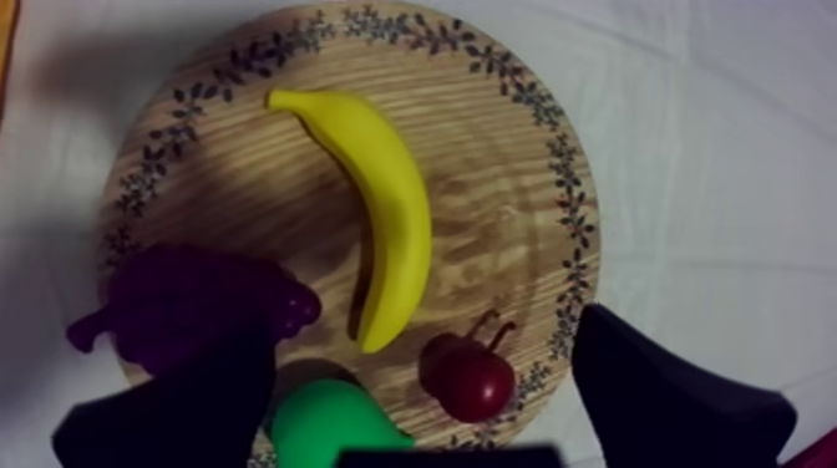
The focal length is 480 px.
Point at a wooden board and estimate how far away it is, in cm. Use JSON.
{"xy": [224, 184], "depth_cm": 25.2}
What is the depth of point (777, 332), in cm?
46.3
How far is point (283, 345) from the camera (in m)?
0.279
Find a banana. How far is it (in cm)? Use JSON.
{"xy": [346, 123], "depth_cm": 24.2}
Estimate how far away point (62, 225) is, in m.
0.225
